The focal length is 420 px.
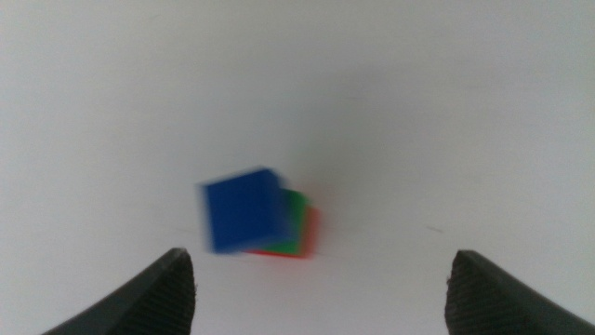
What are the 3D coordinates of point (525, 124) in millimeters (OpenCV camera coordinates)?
(220, -41, 408)

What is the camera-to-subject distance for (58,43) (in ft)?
1.66

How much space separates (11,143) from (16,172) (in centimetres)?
3.6

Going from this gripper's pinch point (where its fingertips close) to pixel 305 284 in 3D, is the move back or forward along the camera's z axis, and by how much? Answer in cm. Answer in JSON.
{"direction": "forward", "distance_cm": 28.9}

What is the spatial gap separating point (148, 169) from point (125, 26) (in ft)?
0.59

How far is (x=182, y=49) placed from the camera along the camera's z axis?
1.596 ft

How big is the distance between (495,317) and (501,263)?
329mm

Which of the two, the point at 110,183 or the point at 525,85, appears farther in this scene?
the point at 110,183

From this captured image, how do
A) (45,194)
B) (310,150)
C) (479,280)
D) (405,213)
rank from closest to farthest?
(479,280) → (405,213) → (310,150) → (45,194)

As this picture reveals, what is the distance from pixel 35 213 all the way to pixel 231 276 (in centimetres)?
23.5

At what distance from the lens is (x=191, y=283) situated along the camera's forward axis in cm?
13.2

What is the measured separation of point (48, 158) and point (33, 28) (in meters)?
0.17

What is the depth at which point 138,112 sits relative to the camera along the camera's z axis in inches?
18.74

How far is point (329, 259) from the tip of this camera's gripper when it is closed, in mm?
298

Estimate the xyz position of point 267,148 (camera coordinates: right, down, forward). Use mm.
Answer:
(-32, -19, 446)

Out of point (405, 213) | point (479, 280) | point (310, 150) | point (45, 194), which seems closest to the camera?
point (479, 280)

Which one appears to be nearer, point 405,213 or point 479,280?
point 479,280

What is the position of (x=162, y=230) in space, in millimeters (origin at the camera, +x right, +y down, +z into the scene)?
(-142, 67, 443)

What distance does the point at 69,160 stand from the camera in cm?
47.2

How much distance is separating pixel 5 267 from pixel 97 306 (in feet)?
1.57

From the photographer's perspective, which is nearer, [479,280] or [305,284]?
[479,280]

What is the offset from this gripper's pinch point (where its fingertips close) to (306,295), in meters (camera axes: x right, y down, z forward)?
(0.002, 0.092, 0.287)

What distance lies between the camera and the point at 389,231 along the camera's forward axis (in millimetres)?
407

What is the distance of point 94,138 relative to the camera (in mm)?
475

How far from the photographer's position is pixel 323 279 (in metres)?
0.41

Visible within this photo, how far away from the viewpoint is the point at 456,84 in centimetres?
43.1

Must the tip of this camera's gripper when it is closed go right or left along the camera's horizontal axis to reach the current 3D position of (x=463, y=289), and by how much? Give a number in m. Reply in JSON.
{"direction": "right", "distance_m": 0.035}
